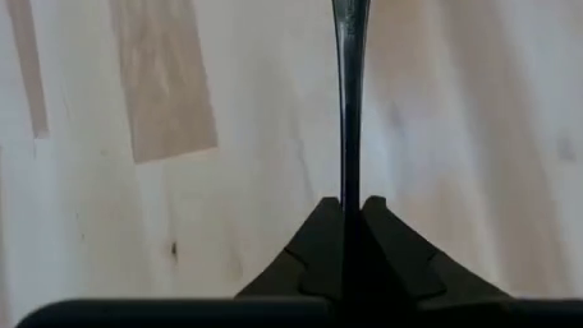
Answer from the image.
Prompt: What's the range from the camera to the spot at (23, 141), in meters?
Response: 0.230 meters

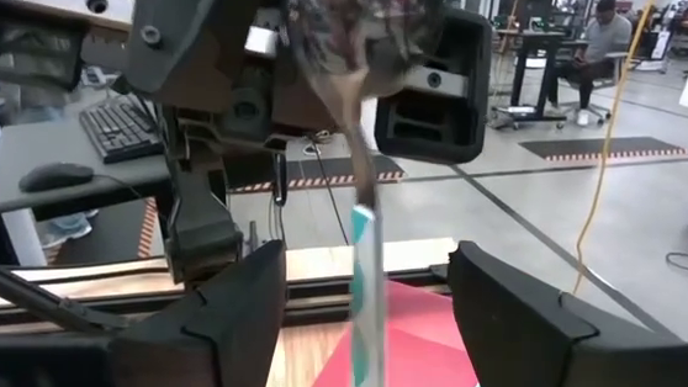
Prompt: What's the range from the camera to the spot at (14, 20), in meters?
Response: 0.123 meters

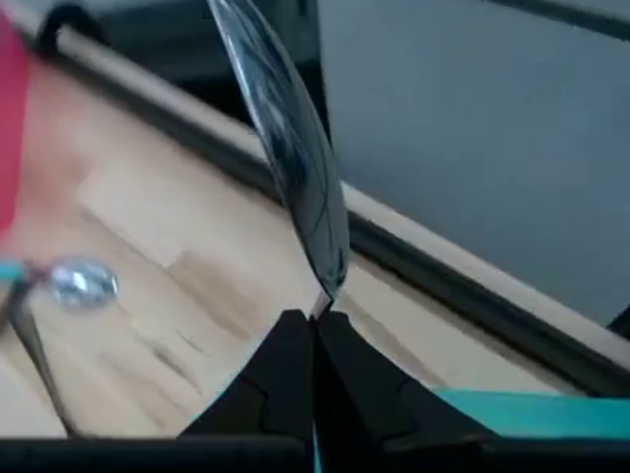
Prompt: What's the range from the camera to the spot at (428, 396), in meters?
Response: 0.070 meters

